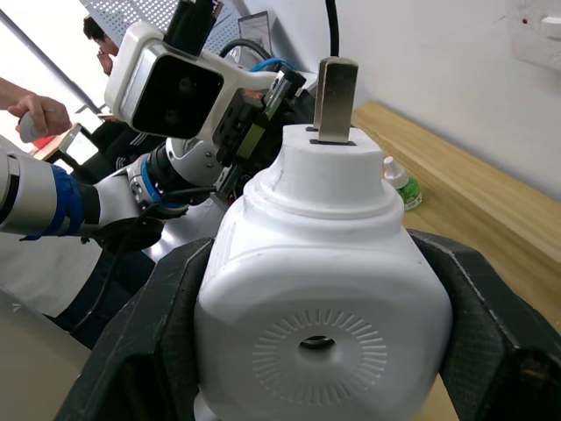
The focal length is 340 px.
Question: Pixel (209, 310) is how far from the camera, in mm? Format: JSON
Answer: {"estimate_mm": 68}

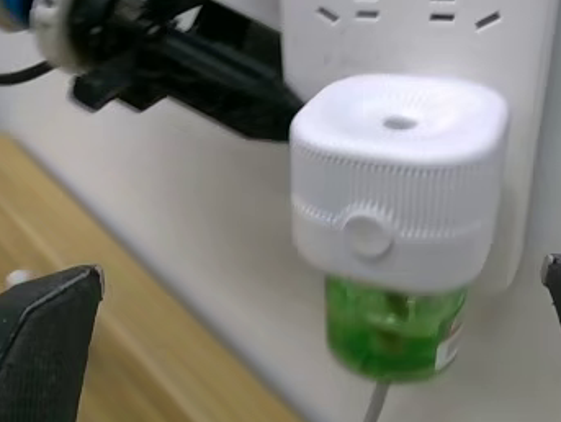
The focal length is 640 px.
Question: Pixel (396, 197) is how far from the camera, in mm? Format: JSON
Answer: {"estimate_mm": 164}

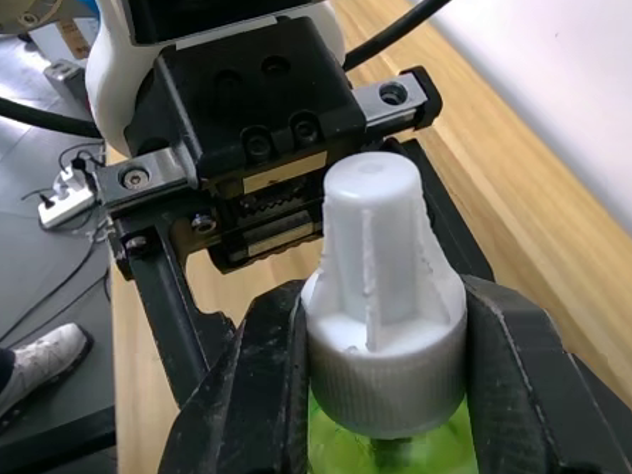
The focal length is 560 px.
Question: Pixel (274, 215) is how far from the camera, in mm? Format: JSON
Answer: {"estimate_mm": 138}

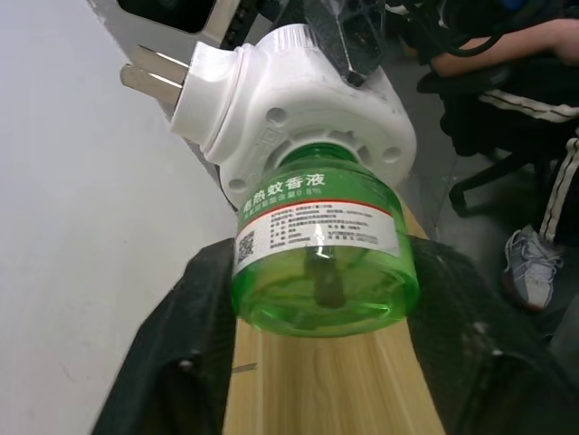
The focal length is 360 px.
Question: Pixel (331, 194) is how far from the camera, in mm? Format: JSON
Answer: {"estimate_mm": 72}

